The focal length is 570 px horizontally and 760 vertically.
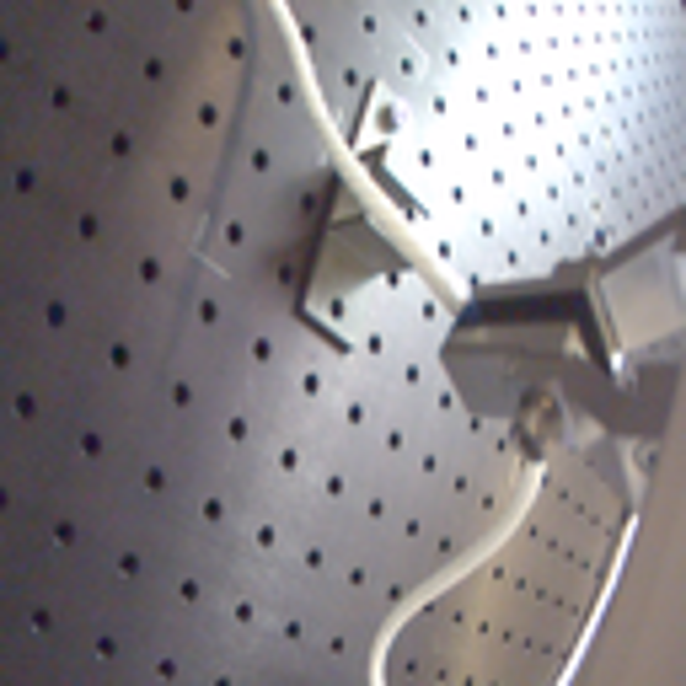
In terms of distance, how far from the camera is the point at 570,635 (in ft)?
1.14

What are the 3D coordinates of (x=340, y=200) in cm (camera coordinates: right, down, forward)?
(-0.3, -4.4, 22.1)

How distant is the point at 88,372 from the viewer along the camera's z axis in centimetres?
17.0

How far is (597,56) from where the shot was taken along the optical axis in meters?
0.36

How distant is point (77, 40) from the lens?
6.47 inches

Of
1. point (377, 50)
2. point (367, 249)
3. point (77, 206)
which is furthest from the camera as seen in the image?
point (377, 50)

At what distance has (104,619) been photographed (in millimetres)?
172

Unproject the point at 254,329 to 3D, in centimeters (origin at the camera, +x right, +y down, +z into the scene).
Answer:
(-3.4, -0.5, 20.6)

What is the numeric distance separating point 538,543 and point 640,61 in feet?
1.04

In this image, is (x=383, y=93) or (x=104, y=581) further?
(x=383, y=93)

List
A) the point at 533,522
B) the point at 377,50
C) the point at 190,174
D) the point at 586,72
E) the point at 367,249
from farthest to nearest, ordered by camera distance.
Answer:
the point at 586,72
the point at 533,522
the point at 377,50
the point at 367,249
the point at 190,174

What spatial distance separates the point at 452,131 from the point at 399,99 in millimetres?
40

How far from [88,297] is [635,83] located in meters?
0.42

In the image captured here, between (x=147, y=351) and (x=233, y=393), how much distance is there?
34 millimetres

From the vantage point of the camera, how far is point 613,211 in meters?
0.37

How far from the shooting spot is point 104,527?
173 millimetres

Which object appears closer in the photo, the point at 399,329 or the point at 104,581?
the point at 104,581

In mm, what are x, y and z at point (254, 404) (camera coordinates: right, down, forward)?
(-35, 16, 207)

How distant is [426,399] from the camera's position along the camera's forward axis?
0.847 feet

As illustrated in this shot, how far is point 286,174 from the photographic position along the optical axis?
21.4 centimetres

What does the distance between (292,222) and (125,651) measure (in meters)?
0.14

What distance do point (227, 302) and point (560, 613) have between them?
26.9cm

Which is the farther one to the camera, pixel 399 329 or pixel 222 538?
pixel 399 329
